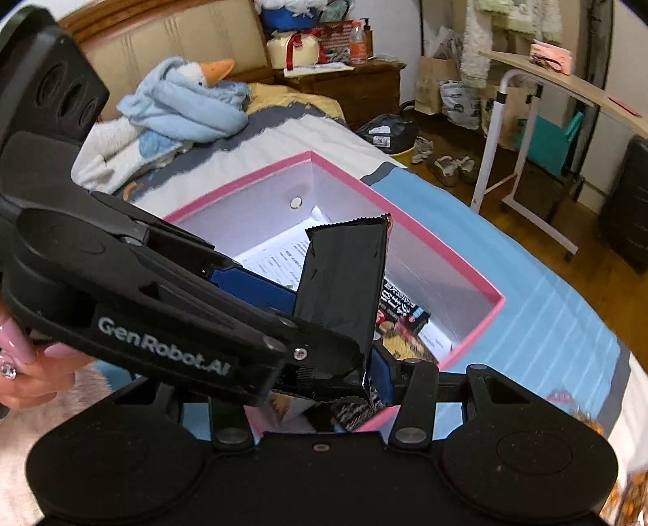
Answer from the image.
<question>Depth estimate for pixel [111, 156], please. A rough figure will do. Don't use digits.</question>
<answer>sixty-four centimetres</answer>
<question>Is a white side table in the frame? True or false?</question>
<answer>true</answer>
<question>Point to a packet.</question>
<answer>[344, 278]</answer>
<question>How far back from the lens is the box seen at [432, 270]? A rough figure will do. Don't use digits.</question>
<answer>twenty-seven centimetres</answer>
